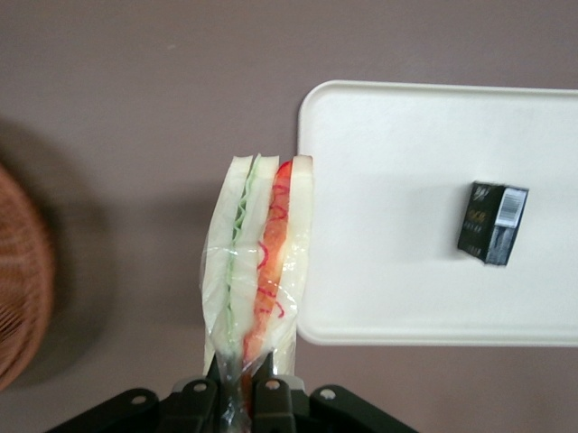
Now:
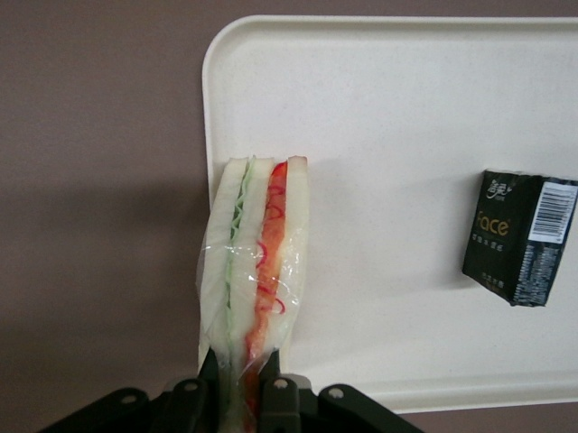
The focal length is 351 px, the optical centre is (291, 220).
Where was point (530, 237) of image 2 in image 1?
[497, 222]
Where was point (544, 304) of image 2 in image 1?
[505, 264]
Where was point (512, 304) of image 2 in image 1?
[485, 263]
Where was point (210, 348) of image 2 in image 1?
on the gripper
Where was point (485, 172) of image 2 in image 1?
[474, 182]
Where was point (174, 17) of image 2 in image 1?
[285, 78]
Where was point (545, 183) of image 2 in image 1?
[506, 189]
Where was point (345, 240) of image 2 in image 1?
[380, 222]
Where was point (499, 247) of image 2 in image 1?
[479, 228]
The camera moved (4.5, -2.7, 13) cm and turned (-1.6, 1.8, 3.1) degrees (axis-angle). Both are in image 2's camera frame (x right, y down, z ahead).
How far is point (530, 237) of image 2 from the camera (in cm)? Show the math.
In image 1: (497, 222)
Lens distortion: small
With the camera's turn undone = (497, 222) rotated by (1.6, -1.8, -3.1) degrees = (482, 202)
Parallax in x = 482 - 530 = -48 px
Pixels from centre = 482 - 291 = 191 px
Depth = (focal length * move right - pixels from centre * move ahead) / parallax = (351 * 4.5 - 191 * 13) / (-48) = (1579.5 - 2483) / (-48) = -903.5 / (-48) = 18.8 cm
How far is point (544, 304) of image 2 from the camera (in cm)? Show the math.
In image 1: (505, 264)
Lens distortion: small
With the camera's turn undone = (505, 264) rotated by (1.6, -1.8, -3.1) degrees = (491, 242)
Parallax in y = 242 - 304 = -62 px
Pixels from centre = 242 - 220 = 22 px
Depth = (focal length * move down - pixels from centre * move ahead) / parallax = (351 * (-2.7) - 22 * 13) / (-62) = (-947.7 - 286) / (-62) = -1233.7 / (-62) = 19.9 cm
